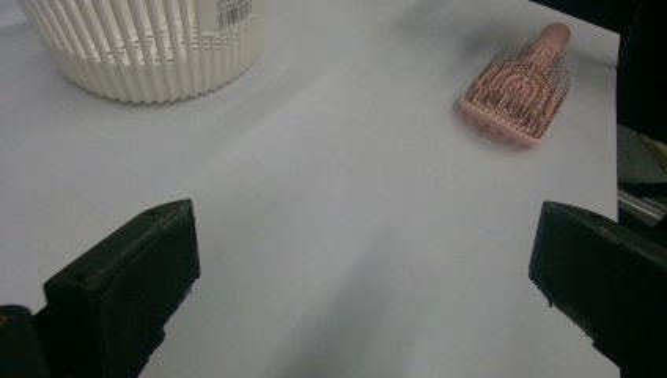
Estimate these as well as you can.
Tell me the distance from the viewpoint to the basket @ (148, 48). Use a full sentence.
The basket @ (148, 48) has a depth from the camera of 19.6 centimetres.
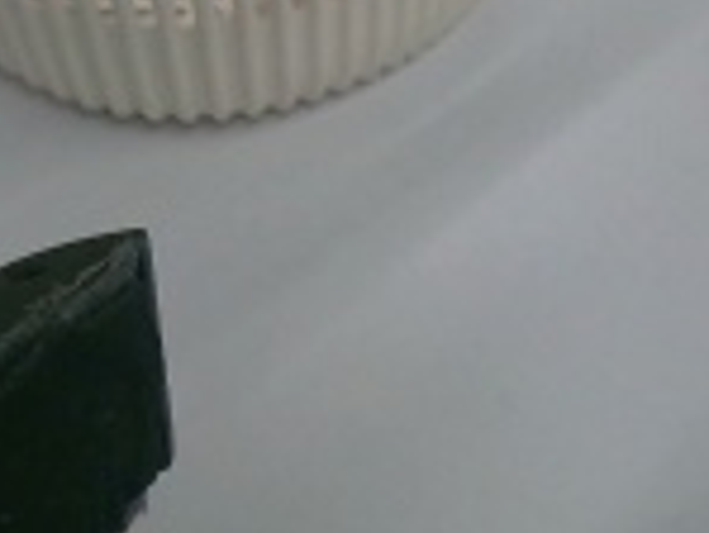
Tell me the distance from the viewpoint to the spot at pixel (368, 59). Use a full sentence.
The spot at pixel (368, 59) has a depth from the camera of 25.1 centimetres.
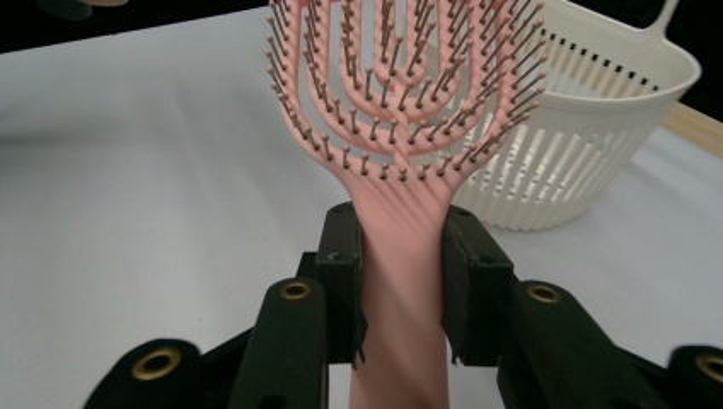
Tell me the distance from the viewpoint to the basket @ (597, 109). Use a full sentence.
The basket @ (597, 109) has a depth from the camera of 16.2 centimetres.
